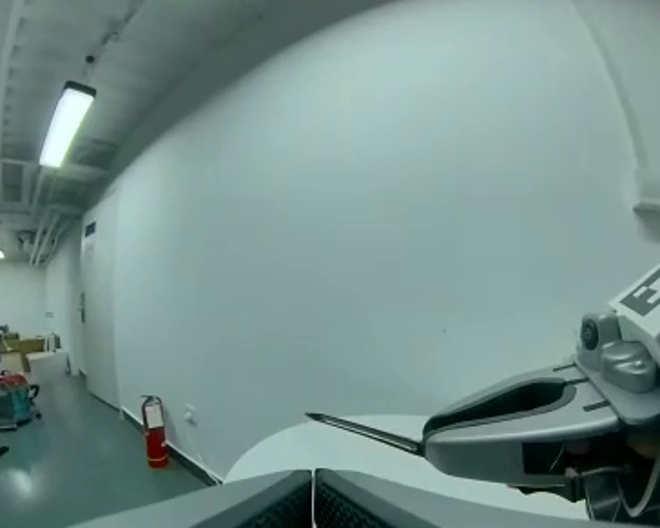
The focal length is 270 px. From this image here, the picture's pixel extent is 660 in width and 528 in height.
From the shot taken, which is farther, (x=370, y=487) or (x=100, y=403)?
(x=100, y=403)

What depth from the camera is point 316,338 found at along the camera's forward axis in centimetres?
89.4

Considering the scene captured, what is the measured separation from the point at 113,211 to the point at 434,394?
9.280 ft

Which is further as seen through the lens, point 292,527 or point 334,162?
point 334,162

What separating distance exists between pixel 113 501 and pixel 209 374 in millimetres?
953

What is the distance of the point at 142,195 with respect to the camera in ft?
5.95

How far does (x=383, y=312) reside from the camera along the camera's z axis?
78.9cm

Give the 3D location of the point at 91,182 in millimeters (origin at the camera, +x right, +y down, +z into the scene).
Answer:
(-2695, -1104, 2602)

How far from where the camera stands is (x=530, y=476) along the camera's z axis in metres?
0.09

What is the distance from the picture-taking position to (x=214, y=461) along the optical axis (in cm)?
111.5

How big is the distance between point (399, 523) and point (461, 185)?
0.81 m

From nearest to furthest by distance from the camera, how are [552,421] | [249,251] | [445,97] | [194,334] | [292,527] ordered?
[292,527], [552,421], [445,97], [249,251], [194,334]

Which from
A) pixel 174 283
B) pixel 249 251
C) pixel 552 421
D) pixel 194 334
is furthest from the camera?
pixel 174 283

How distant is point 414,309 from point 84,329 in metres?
3.49

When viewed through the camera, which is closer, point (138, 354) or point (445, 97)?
point (445, 97)

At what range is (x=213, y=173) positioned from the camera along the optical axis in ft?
4.36

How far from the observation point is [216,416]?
1.13 metres

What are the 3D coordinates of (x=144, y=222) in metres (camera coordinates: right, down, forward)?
(-1.282, -0.347, 1.731)

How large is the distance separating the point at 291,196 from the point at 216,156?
0.59 meters

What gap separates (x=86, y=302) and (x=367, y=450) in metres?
3.36

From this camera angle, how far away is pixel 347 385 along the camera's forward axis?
0.81 metres

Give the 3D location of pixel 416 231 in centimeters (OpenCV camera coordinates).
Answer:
(24.1, -9.6, 77.7)

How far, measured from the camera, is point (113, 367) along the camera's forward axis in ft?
6.28
